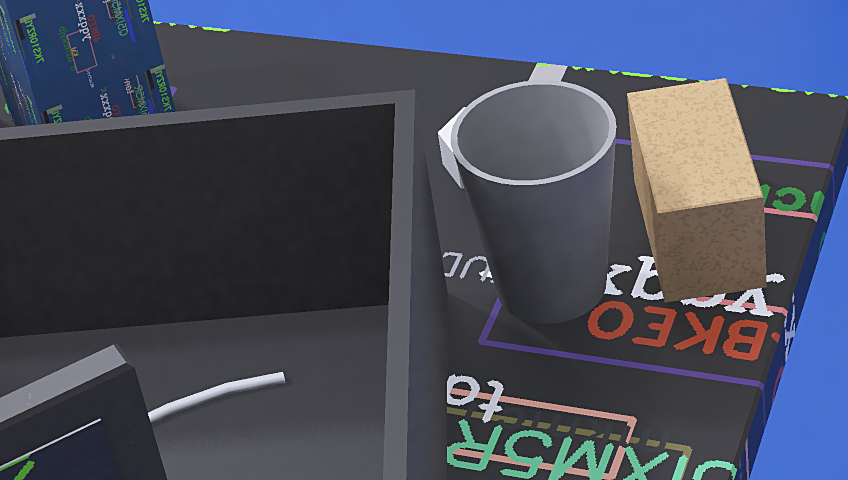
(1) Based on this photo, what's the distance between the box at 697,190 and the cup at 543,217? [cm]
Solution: 7.5 centimetres.
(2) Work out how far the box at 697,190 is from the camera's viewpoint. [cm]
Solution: 101.1 centimetres.
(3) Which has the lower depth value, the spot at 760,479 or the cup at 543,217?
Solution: The cup at 543,217.
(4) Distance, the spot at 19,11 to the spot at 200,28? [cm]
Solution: 19.8 centimetres.
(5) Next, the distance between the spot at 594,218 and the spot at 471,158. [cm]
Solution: 6.3 centimetres.
